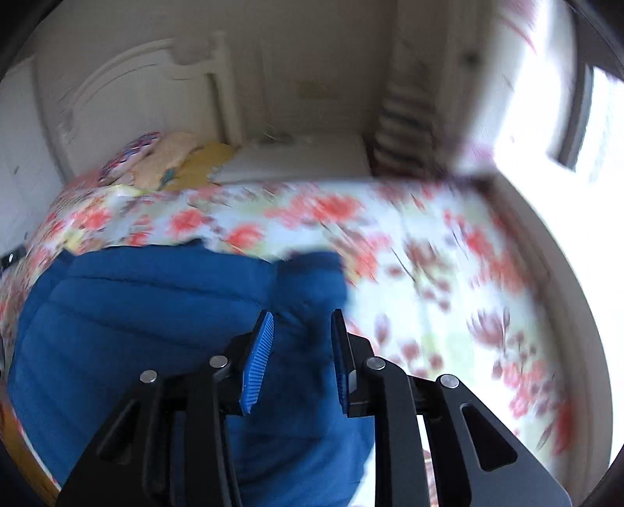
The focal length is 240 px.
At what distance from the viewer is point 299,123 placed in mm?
960

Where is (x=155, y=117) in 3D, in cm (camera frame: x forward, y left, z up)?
(88.8, 81.7, 72.9)

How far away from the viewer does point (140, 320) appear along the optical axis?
0.493 feet

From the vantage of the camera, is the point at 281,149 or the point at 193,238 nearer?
the point at 193,238

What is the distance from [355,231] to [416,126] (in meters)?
0.545

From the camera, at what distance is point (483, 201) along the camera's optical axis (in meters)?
0.340

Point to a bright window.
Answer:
(603, 130)

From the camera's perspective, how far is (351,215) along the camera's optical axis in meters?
0.331

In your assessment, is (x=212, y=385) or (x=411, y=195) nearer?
(x=212, y=385)

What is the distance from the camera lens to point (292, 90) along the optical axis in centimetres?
84.8

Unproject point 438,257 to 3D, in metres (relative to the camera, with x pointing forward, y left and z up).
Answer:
(0.271, -0.156, 0.001)

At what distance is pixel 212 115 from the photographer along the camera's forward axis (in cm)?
91.4

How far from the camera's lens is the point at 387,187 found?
37.6cm

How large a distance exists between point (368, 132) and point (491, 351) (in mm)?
1035

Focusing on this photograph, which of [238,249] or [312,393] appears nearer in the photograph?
[312,393]

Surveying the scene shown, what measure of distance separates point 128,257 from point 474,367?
359 millimetres

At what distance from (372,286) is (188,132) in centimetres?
118.2

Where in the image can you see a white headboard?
(137, 78)

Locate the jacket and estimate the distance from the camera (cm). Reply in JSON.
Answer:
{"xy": [148, 312], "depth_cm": 15.2}

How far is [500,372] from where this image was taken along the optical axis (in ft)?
0.541
